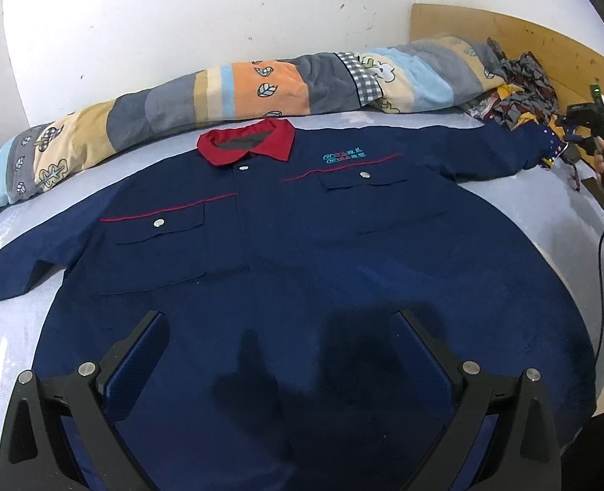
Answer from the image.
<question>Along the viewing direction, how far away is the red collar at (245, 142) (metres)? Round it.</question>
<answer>0.43 metres.</answer>
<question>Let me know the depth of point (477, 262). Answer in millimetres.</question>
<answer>210 millimetres.</answer>
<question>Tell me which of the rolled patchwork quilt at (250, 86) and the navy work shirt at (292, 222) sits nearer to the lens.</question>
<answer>The navy work shirt.</answer>
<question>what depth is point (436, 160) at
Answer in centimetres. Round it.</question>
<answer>34 centimetres.</answer>
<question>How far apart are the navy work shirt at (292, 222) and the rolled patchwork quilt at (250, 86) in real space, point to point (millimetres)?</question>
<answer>402 millimetres.</answer>
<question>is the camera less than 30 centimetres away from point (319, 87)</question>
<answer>No.</answer>
